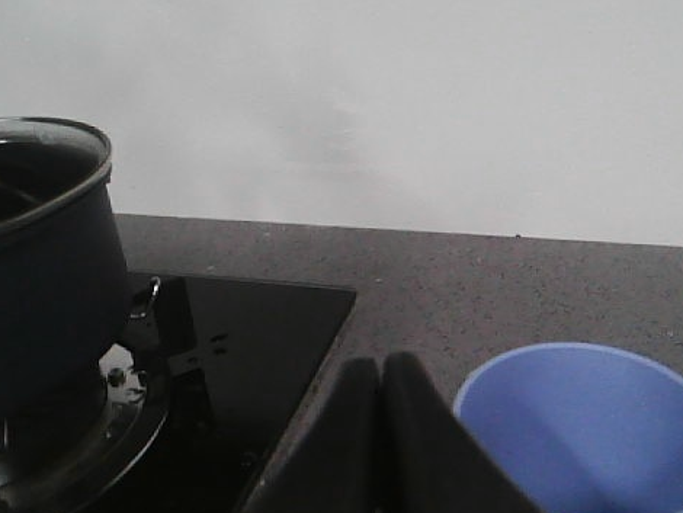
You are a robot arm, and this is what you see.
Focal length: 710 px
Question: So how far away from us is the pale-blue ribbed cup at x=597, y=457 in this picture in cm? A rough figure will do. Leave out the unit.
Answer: 26

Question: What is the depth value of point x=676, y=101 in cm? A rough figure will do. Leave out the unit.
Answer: 48

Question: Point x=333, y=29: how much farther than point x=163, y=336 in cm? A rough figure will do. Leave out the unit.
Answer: 9

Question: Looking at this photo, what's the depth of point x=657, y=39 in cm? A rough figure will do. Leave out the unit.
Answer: 46

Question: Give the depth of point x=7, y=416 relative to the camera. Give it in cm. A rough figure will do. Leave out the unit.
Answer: 32

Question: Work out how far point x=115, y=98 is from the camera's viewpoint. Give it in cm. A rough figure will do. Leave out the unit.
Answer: 60

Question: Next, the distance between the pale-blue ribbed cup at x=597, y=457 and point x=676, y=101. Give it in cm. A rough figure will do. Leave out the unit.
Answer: 31

